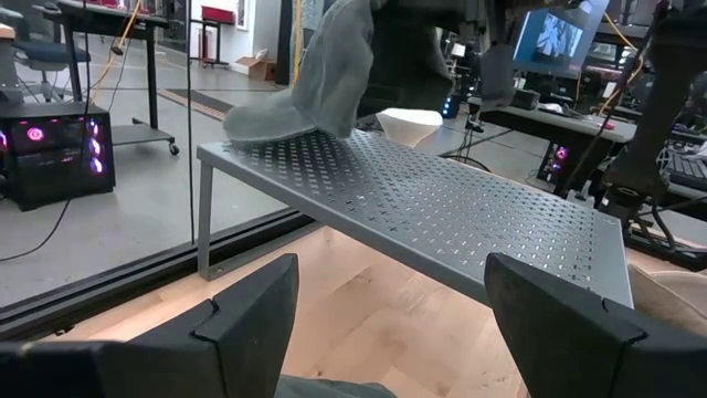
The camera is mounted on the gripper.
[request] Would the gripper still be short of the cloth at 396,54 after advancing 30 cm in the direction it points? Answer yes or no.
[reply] no
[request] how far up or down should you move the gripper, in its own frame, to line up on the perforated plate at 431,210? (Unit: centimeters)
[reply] 4.2 cm down
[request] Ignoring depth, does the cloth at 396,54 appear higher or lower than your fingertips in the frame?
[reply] higher
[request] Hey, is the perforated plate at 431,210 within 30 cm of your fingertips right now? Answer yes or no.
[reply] yes
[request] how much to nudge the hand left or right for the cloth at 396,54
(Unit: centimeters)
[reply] 2.2 cm to the right
